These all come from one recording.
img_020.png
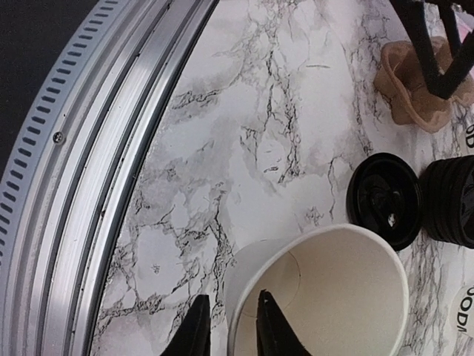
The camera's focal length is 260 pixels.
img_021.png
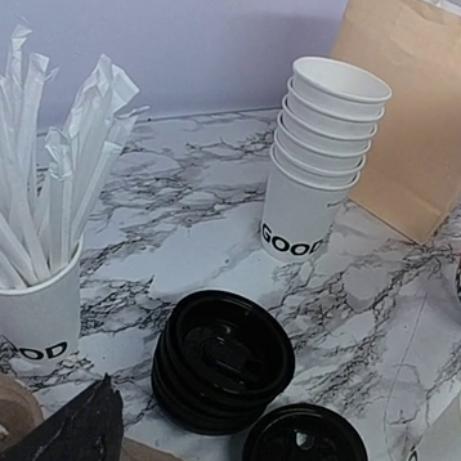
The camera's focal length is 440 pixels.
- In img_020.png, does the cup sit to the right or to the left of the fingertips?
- Right.
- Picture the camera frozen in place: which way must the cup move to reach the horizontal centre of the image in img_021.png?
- Right.
